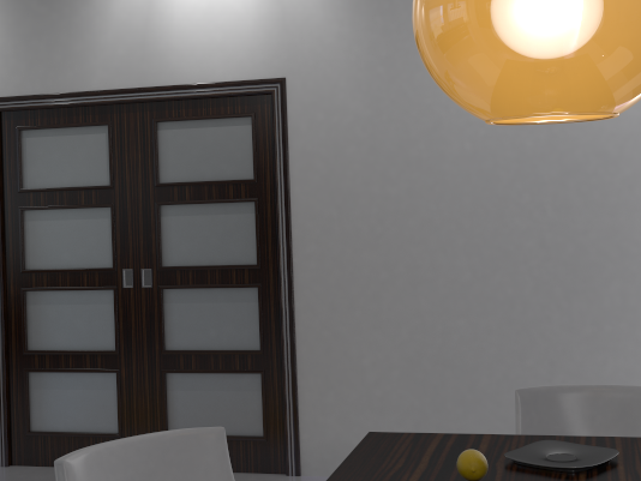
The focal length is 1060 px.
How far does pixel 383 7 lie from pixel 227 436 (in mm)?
2382

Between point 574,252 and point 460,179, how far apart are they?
0.65 metres

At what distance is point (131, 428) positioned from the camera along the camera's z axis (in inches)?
229

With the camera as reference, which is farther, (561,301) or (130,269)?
(130,269)

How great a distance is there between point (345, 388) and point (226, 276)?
0.85 meters

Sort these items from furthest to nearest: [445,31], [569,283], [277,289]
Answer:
[277,289], [569,283], [445,31]

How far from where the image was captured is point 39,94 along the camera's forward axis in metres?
5.84

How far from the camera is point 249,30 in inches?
218

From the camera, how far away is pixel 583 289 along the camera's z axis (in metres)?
5.19

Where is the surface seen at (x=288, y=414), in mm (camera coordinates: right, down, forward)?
(-165, 896, 5574)

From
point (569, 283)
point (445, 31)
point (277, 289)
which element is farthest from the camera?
point (277, 289)

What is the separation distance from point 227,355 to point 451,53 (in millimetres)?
4465

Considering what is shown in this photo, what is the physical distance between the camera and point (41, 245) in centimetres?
592

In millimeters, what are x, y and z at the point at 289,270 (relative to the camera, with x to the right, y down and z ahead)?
(-159, 153, 5531)

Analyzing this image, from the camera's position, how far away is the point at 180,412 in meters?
5.76

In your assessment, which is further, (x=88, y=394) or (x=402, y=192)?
(x=88, y=394)

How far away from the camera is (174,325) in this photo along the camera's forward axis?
5749 millimetres

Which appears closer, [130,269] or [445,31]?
[445,31]

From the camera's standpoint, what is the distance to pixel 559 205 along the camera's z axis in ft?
17.0

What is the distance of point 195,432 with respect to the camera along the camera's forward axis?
2995mm

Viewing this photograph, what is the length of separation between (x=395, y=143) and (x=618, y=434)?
2339 millimetres

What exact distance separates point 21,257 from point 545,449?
397 centimetres

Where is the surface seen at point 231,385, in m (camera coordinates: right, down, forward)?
(-0.47, 0.76, 5.69)
